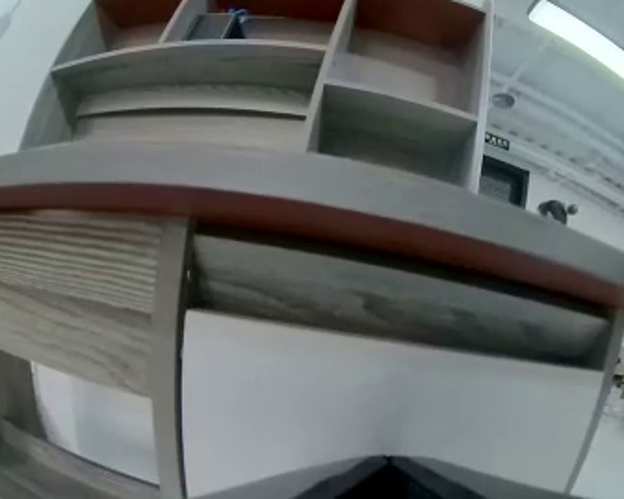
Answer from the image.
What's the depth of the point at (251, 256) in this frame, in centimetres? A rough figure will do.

11 cm.

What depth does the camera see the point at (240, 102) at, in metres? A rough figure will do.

0.54 m.

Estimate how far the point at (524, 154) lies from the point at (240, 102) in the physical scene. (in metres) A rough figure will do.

3.37 m.

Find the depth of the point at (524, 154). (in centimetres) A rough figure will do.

266 cm.

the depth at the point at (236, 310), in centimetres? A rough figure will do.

12 cm.

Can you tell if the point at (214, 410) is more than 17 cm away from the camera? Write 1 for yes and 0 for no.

0

